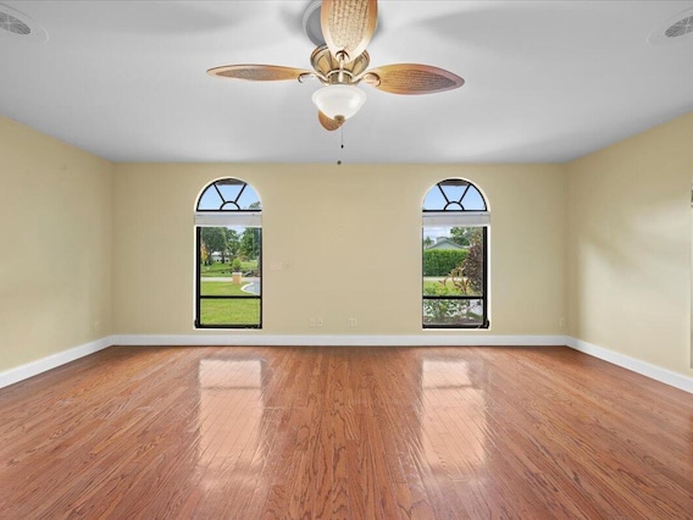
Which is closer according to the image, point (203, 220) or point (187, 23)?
point (187, 23)

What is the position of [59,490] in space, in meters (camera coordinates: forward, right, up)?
(1.89, -1.55, -1.24)

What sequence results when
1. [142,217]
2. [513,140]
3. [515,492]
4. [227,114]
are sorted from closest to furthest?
[515,492] < [227,114] < [513,140] < [142,217]

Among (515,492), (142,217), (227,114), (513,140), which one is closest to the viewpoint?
(515,492)

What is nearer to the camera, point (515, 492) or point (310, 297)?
point (515, 492)

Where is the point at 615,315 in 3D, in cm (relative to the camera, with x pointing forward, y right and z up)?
(440, 325, -67)

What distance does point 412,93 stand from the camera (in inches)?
88.3

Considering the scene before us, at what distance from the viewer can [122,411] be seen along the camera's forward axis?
288cm

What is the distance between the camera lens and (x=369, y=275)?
519 centimetres

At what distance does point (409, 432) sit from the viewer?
256cm

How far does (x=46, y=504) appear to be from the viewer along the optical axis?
5.82ft

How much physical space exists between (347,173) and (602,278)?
11.8 ft

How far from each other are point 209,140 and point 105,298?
275 centimetres

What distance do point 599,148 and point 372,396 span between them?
4125 millimetres

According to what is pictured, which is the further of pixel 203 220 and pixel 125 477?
pixel 203 220

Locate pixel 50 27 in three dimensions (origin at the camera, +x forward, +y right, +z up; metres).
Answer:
(2.11, -1.78, 1.40)

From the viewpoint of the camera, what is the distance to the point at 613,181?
4.40 metres

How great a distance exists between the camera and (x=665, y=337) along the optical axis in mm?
3755

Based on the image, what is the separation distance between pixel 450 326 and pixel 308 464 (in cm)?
373

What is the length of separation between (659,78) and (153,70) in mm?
3831

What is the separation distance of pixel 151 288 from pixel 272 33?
4146mm

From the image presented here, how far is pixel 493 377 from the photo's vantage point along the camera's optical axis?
383cm

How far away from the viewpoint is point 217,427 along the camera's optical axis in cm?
261
